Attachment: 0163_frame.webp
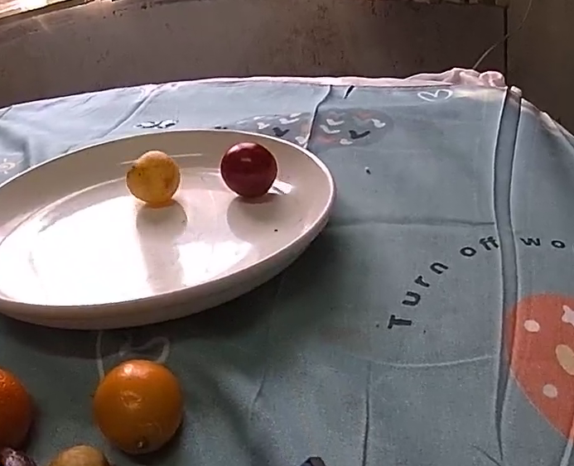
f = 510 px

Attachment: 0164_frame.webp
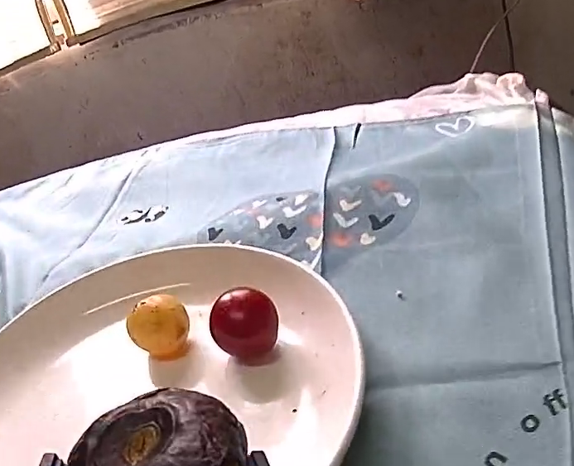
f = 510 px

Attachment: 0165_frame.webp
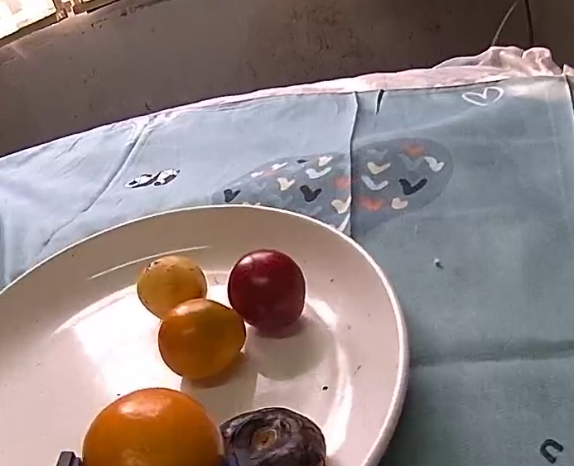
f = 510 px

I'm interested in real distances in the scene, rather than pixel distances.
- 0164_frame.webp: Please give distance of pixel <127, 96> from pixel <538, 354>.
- About 997 millimeters
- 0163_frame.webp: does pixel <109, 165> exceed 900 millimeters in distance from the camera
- No
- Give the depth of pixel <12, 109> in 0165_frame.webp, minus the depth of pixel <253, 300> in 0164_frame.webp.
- 751 millimeters
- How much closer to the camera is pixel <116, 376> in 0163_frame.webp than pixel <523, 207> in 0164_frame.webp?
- 155 millimeters
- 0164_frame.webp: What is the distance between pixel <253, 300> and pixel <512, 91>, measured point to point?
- About 434 millimeters
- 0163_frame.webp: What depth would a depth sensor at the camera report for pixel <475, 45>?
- About 1076 millimeters
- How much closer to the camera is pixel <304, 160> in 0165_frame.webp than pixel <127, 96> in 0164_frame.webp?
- 667 millimeters
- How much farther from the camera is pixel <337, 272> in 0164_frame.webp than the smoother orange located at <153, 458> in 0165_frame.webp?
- 223 millimeters
